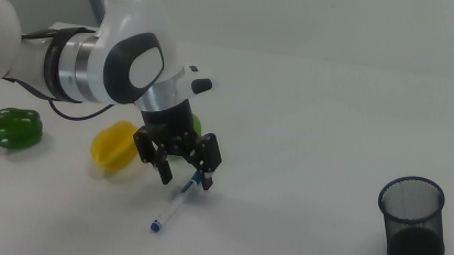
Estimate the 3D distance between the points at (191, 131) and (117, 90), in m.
0.20
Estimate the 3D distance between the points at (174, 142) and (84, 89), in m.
0.21
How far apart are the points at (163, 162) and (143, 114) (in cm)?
12.8
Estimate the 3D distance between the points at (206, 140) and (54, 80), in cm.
25.0
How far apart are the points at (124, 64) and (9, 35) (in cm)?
19.8
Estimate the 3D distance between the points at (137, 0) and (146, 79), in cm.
11.1
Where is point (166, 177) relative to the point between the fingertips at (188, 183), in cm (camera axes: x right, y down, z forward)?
-3.8, -0.9, 0.5
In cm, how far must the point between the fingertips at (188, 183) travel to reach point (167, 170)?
4.2
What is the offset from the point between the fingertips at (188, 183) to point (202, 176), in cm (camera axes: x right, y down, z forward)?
3.1, -1.6, -4.0
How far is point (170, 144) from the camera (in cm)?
107.6
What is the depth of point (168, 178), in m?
1.14
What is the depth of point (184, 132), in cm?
104.6
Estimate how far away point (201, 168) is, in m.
1.08
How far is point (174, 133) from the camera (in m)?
1.04
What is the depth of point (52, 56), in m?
0.90
